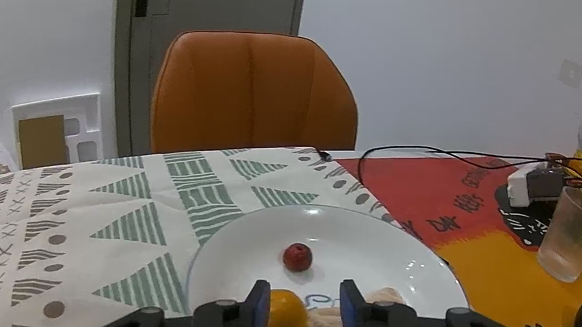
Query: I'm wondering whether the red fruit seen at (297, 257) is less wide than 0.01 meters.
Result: no
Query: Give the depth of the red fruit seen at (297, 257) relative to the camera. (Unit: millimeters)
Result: 286 millimeters
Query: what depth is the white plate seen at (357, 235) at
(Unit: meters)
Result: 0.315 meters
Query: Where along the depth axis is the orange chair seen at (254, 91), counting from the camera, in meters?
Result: 0.741 meters
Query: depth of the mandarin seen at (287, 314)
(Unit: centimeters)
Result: 21.3 centimeters
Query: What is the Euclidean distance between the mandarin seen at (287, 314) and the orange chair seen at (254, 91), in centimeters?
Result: 62.9 centimeters
